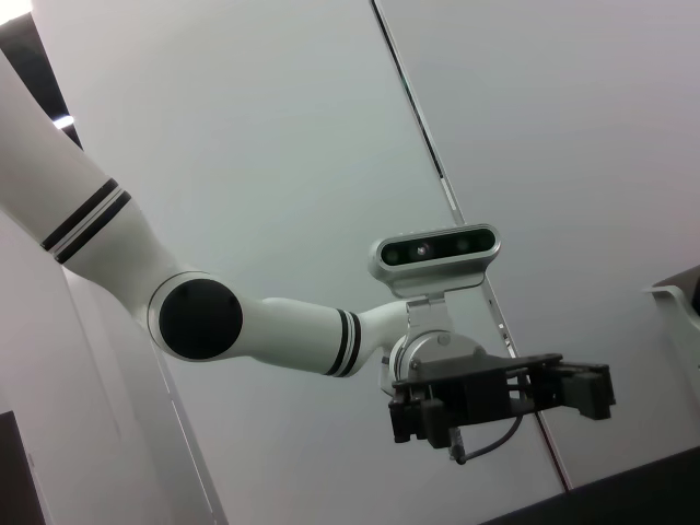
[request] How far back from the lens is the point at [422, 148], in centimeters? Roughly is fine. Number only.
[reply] 72
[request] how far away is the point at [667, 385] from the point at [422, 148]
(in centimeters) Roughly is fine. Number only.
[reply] 35
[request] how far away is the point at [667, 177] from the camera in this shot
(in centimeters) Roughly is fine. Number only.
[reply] 71
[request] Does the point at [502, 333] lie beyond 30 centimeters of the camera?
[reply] Yes
